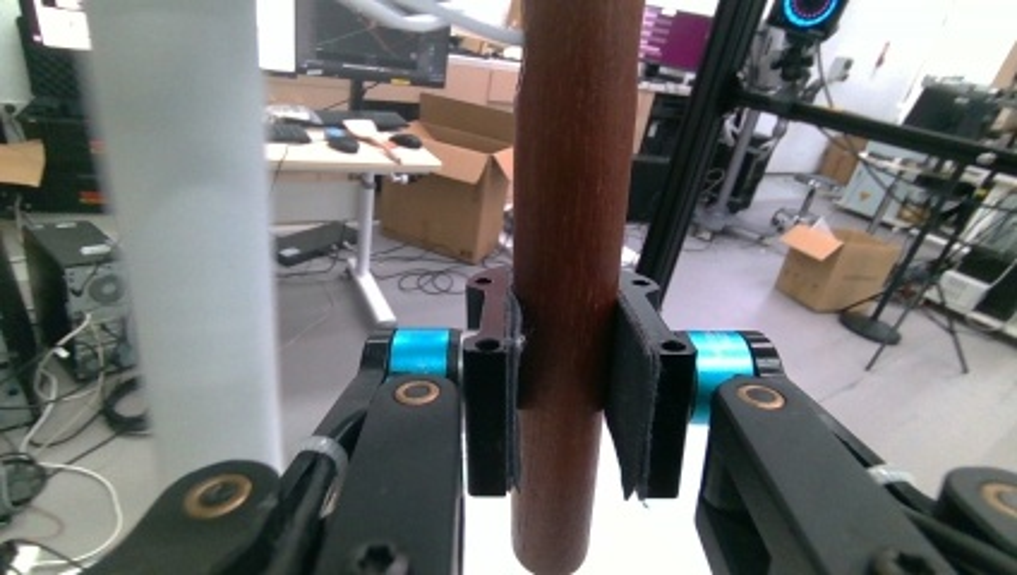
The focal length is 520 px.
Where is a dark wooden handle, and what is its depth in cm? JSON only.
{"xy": [574, 240], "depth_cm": 8.7}
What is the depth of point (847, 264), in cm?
259.3
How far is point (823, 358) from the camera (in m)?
2.283
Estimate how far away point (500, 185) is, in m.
2.379
